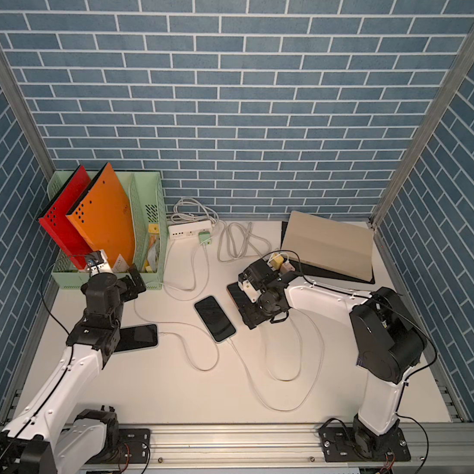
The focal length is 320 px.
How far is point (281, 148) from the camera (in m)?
1.032
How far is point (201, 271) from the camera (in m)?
1.086
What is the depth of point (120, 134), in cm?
100.1
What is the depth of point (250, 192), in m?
1.172
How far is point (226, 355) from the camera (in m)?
0.903
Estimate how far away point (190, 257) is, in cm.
111.6
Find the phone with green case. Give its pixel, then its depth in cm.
(212, 317), 96.7 cm
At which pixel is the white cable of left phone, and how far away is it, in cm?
(189, 324), 96.2 cm
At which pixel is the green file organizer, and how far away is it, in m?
(58, 181), 1.002 m
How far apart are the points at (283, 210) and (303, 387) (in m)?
0.657
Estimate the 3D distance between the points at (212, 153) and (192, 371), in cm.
67.0
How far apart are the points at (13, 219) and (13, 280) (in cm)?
17.1
